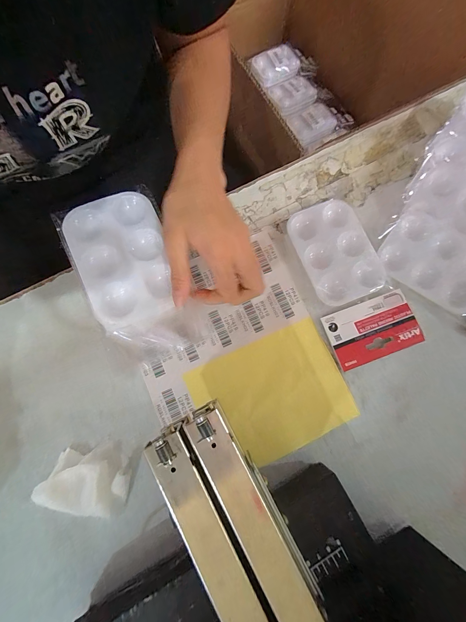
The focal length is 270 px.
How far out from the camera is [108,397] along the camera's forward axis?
0.286m

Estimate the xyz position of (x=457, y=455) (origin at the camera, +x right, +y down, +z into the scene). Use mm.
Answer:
(240, 154, 289)

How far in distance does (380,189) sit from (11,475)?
53.4cm

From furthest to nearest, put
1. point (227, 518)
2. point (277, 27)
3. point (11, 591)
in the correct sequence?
point (277, 27), point (11, 591), point (227, 518)

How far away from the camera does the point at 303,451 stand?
288 mm

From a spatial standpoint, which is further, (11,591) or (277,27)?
(277,27)

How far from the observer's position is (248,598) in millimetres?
166

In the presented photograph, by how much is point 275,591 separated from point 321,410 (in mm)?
156

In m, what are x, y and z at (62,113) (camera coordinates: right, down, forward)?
(-0.136, -0.157, 0.216)

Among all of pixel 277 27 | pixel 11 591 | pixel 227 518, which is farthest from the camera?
pixel 277 27

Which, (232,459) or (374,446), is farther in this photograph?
(374,446)

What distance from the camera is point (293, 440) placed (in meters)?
0.281

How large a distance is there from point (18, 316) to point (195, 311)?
19.7 centimetres

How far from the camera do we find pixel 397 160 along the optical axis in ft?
1.218

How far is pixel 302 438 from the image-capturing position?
0.281 metres

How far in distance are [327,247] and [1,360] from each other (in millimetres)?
387

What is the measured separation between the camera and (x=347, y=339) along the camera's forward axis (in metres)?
0.305

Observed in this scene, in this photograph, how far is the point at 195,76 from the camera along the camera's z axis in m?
0.266

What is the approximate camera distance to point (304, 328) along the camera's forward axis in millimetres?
313

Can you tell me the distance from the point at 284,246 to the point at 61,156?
0.813 ft

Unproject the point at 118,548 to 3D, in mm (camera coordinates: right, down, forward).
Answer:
(-110, 227, 260)

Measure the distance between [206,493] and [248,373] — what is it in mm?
140

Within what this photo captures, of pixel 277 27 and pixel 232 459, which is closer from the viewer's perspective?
pixel 232 459
